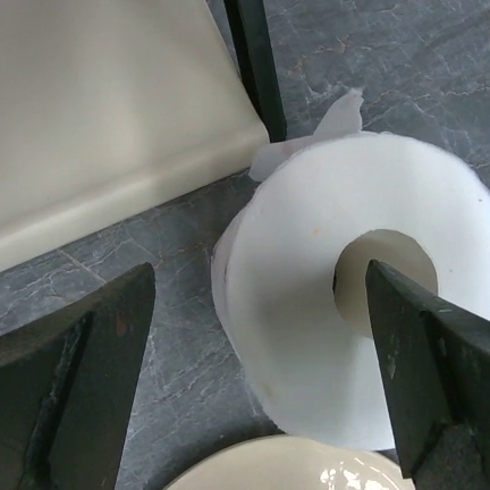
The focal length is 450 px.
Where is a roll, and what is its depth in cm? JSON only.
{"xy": [355, 200], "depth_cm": 15.3}
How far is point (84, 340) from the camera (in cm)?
9.3
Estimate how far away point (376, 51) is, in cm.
28.8
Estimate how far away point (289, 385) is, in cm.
14.3
